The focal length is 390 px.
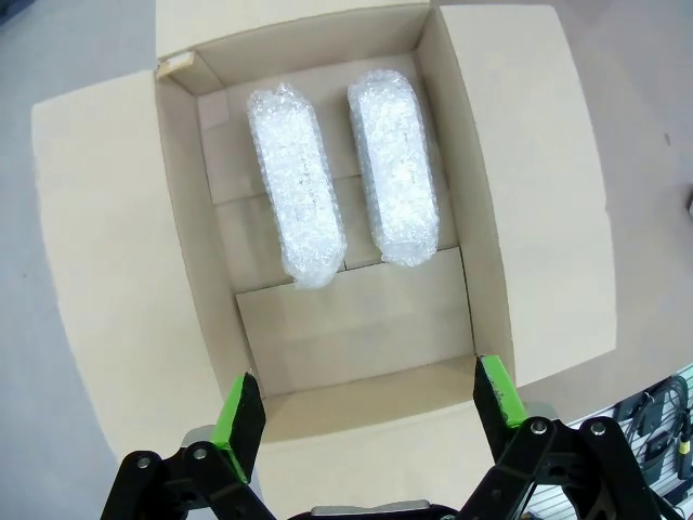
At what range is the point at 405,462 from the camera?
1.047ft

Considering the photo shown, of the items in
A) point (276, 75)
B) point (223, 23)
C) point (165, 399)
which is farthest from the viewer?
point (276, 75)

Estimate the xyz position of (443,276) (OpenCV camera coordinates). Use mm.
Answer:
(105, 14, 409)

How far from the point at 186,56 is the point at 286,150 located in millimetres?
119

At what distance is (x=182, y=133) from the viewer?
335 millimetres

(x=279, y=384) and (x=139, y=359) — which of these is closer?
(x=139, y=359)

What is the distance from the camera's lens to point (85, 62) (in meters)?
0.37

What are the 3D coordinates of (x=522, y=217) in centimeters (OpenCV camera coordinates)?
(14.6, -3.8, 30.0)

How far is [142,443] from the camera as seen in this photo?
300 mm

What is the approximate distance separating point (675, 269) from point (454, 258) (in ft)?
1.18

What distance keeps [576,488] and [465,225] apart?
0.31 metres

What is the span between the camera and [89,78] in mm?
377

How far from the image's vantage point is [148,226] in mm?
290

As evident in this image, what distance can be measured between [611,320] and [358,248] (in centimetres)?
26.8

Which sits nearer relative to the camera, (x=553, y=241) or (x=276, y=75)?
(x=553, y=241)

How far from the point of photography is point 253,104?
0.31 metres

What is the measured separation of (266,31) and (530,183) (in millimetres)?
254

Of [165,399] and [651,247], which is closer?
[165,399]

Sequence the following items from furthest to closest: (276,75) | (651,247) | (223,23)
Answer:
1. (651,247)
2. (276,75)
3. (223,23)

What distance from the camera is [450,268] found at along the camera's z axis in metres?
0.41

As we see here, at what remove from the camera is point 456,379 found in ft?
1.23

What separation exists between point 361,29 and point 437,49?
72 millimetres

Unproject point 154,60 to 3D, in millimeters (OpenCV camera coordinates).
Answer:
(-223, -238, 378)
